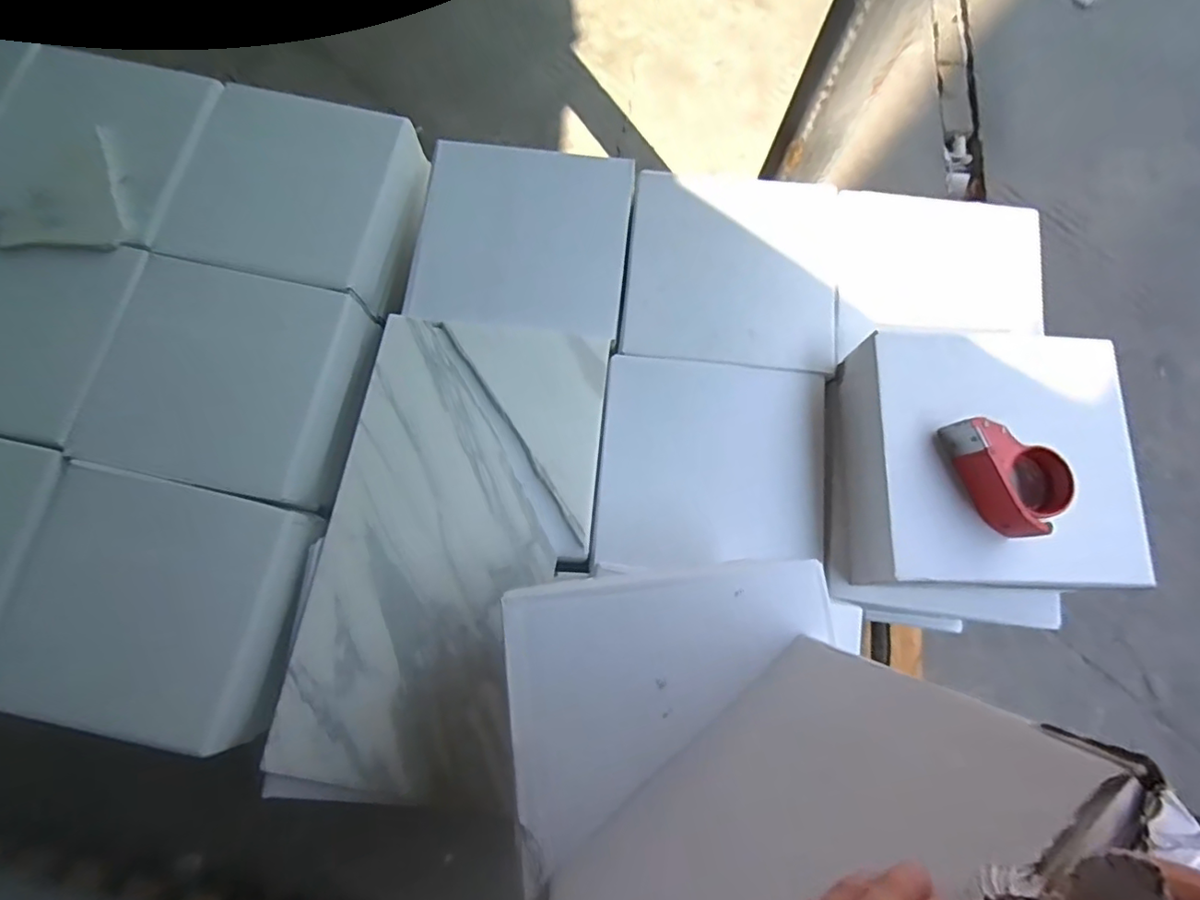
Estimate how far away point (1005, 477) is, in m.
0.618
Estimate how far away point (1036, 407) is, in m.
0.662
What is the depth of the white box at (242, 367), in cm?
85.3
